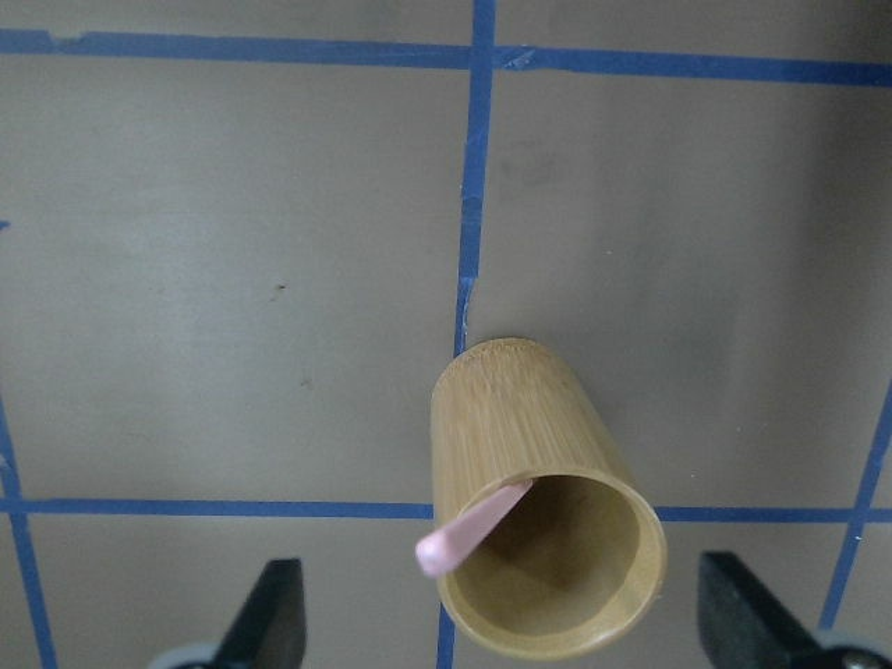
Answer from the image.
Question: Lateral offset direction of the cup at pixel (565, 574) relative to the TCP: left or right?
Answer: right

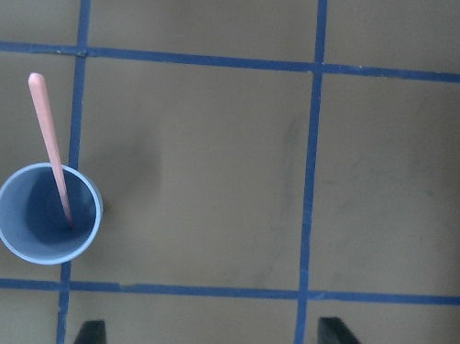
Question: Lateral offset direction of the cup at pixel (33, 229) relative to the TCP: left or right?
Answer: left

